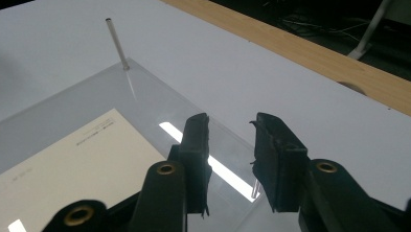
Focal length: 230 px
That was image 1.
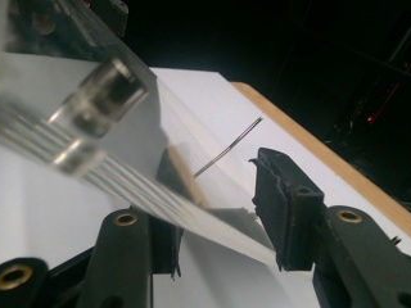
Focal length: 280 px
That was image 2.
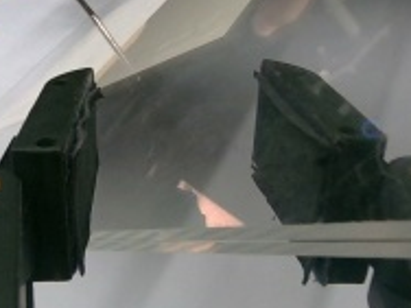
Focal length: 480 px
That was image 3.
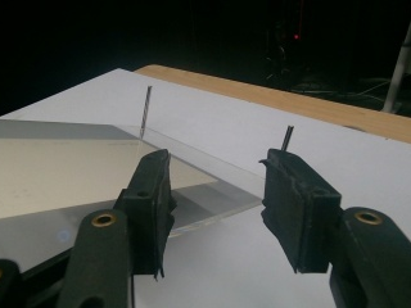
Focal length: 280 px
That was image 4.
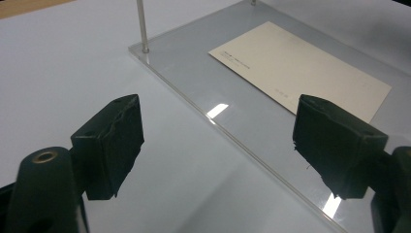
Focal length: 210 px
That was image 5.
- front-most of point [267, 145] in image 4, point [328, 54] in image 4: point [267, 145] in image 4
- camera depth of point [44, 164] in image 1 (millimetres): 213
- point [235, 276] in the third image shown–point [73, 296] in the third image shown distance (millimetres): 73
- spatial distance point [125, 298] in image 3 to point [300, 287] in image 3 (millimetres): 74
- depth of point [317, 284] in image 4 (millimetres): 213
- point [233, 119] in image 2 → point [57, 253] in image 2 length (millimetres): 368
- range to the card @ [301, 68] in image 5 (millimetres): 262
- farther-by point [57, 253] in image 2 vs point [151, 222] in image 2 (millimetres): 151
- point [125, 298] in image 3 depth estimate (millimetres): 208
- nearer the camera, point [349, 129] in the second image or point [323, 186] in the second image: point [323, 186] in the second image
